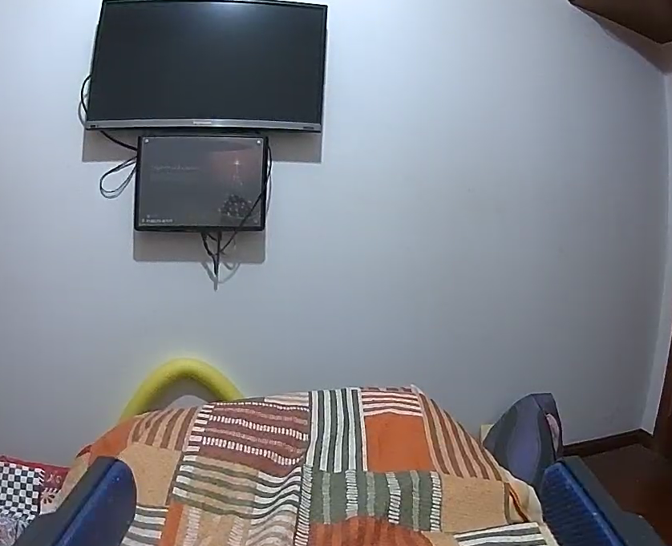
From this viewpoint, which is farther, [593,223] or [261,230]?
[593,223]

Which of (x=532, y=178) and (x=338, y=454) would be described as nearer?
(x=338, y=454)

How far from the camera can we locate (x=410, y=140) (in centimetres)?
160.4

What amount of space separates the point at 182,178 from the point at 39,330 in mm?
672

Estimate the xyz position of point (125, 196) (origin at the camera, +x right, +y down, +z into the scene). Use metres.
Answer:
(-0.641, -0.243, 1.404)

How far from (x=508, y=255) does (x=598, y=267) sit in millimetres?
482

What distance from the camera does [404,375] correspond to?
168.1 cm

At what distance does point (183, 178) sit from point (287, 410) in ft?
2.66

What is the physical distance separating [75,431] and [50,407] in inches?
4.69

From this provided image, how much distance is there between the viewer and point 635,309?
1.94m

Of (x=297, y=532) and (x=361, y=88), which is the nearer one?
(x=297, y=532)

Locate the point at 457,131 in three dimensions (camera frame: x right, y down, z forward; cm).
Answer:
(42.0, -50.1, 164.1)

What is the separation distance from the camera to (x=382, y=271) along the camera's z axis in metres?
1.62

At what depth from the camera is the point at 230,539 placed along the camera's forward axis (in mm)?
556

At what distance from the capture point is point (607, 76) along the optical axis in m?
1.79

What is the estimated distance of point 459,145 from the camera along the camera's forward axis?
1.65 meters

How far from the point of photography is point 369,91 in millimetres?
1554

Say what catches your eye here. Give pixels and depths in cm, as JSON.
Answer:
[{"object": "black flat screen", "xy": [205, 64], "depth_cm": 135.7}, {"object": "striped patchwork blanket", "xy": [244, 525], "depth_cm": 59.3}]
